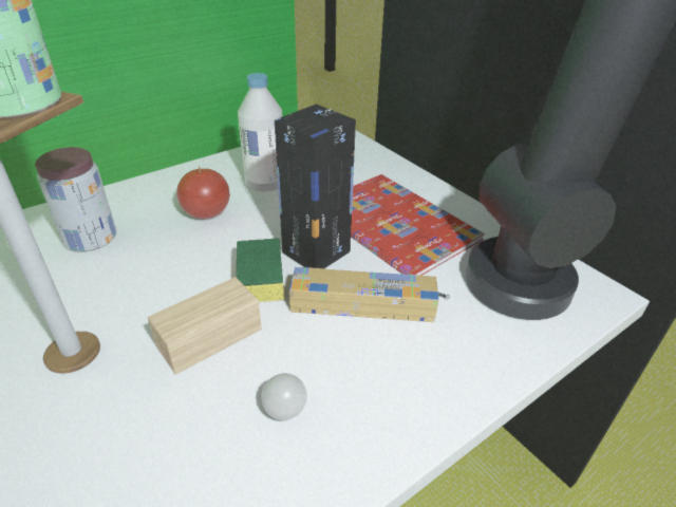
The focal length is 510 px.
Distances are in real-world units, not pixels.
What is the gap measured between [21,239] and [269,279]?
26.9 centimetres

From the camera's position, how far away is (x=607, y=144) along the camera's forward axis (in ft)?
1.739

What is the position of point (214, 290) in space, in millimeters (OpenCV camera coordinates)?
(-144, 44, 599)

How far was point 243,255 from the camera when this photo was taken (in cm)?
67.6

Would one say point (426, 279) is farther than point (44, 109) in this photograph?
Yes

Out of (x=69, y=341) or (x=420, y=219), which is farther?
(x=420, y=219)

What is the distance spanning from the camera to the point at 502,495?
1.092 m

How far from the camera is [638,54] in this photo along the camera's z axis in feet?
1.549

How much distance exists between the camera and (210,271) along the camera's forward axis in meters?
0.703

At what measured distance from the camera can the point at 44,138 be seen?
0.942 metres

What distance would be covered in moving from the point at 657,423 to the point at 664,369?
193mm

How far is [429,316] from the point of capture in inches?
24.73

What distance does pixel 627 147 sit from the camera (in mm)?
746

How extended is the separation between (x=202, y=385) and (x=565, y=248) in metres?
0.433

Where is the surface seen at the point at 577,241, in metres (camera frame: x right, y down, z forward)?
(0.272, -0.014, 0.582)

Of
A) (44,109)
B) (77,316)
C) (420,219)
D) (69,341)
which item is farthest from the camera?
(420,219)

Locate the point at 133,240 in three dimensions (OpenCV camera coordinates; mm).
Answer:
(-301, -19, 756)

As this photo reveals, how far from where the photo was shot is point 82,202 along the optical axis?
2.240ft

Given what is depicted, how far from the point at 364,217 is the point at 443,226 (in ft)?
0.394

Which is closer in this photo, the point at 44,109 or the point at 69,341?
the point at 44,109

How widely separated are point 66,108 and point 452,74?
71.6 centimetres

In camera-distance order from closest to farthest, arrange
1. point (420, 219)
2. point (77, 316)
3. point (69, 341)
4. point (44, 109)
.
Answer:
point (44, 109) < point (69, 341) < point (77, 316) < point (420, 219)

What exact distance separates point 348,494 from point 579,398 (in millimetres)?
705
